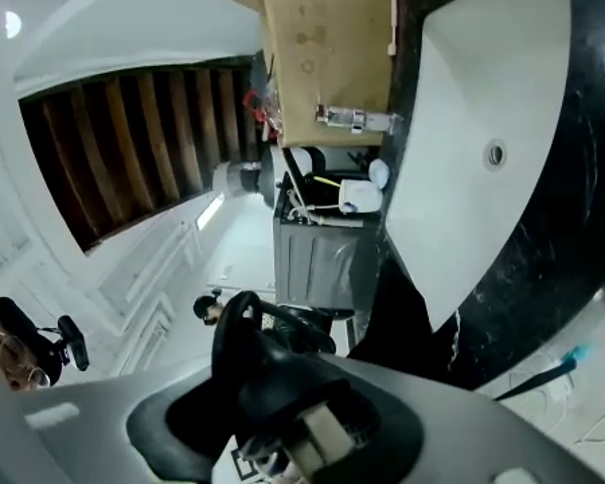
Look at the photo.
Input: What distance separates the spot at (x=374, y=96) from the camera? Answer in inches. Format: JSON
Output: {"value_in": 16.1}
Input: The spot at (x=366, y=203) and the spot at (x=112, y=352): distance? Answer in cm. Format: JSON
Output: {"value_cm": 262.4}
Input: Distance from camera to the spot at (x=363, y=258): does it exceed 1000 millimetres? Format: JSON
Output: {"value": false}
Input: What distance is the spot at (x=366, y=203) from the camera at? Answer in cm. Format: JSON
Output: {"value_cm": 47.8}
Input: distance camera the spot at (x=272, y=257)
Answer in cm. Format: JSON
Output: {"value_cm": 318.8}
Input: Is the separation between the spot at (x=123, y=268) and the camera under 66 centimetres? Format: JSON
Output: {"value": false}
